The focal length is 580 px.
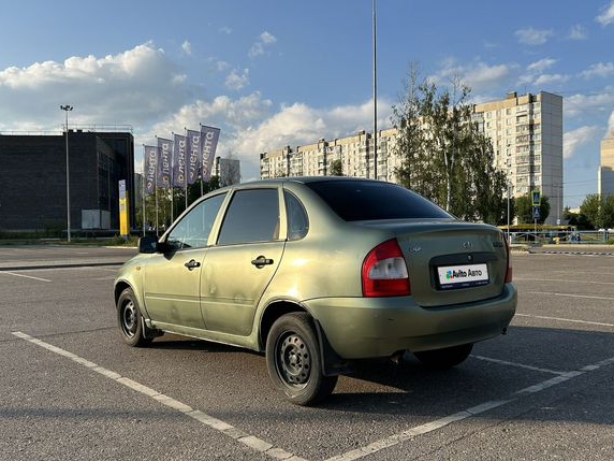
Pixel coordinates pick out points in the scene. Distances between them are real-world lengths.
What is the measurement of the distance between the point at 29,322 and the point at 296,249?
5.62 m

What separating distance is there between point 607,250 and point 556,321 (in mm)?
27456

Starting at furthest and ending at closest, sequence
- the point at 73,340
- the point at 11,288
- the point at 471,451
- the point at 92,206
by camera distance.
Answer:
the point at 92,206, the point at 11,288, the point at 73,340, the point at 471,451

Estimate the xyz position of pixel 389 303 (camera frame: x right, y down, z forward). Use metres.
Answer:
(0.55, 0.49, 3.83)

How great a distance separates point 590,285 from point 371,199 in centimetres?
953

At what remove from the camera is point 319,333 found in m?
4.00

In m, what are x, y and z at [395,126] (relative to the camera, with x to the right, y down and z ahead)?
(5.87, -6.90, 38.33)

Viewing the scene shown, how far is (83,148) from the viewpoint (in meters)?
74.0

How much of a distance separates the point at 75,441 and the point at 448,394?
2679 mm

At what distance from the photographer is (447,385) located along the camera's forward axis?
4.71 m

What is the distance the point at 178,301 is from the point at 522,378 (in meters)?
3.13

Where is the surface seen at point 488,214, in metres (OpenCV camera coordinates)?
(15.82, -1.39, 50.24)

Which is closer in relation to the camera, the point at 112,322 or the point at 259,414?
the point at 259,414

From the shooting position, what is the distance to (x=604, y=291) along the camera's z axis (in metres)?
11.1

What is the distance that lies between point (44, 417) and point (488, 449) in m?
2.96

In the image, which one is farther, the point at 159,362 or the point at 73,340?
the point at 73,340

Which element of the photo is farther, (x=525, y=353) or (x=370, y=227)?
(x=525, y=353)

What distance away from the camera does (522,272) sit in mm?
16437

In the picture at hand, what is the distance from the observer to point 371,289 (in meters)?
3.84

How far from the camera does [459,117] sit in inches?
1506

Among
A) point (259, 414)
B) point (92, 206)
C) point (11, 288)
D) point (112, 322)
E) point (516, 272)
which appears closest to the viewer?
point (259, 414)

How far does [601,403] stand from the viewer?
13.6 feet

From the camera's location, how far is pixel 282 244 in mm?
4392
